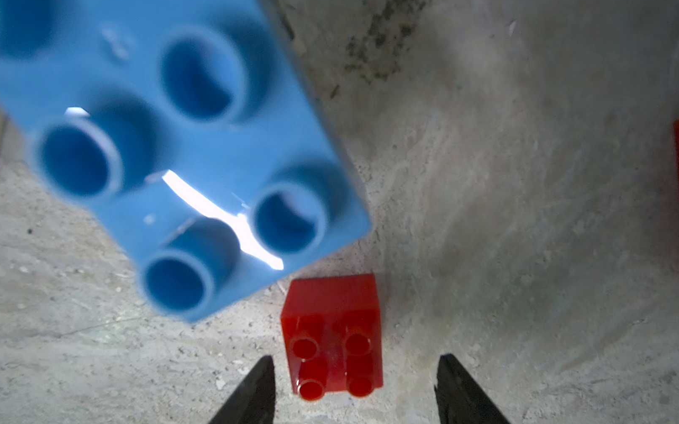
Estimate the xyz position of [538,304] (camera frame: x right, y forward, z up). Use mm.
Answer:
(79, 109, -34)

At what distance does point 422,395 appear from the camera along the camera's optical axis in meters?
0.125

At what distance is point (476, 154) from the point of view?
9.1 centimetres

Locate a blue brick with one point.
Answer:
(186, 135)

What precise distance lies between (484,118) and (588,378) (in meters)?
0.121

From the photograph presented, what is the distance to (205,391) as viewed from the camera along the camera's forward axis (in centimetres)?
12.6

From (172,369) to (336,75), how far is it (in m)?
0.126

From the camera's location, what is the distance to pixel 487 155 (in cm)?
9.1

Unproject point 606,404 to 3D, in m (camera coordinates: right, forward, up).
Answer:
(0.124, 0.126, -0.083)

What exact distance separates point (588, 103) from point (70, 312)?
19.4cm

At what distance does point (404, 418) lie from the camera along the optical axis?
0.130m

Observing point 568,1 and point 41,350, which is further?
point 41,350

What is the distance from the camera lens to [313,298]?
9.4 centimetres

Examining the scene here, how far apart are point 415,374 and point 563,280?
0.069 meters

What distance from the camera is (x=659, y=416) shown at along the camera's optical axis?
0.424 ft

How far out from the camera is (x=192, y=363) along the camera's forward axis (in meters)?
0.121

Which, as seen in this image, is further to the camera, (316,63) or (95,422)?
(95,422)

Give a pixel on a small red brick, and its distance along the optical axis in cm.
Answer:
(334, 335), 8.8 cm

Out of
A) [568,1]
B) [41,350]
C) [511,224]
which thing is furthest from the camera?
[41,350]

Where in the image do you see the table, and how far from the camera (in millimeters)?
[508, 221], 98 millimeters
